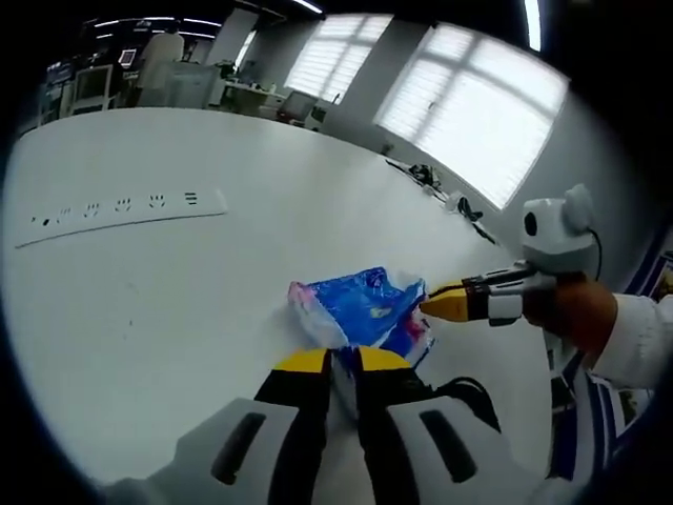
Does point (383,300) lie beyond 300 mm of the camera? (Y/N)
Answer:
N
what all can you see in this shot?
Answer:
A white table with a crumpled packet and a white power strip on it, yellow-tipped grippers, someone's hand, windows, and an office area behind.
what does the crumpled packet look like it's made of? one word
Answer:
Plastic
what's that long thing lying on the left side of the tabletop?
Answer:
It's a white power strip with a row of sockets.
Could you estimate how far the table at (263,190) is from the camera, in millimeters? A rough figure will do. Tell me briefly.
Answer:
287 mm, roughly.
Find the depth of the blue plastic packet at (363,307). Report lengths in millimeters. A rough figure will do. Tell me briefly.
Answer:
Looks like 164 mm.
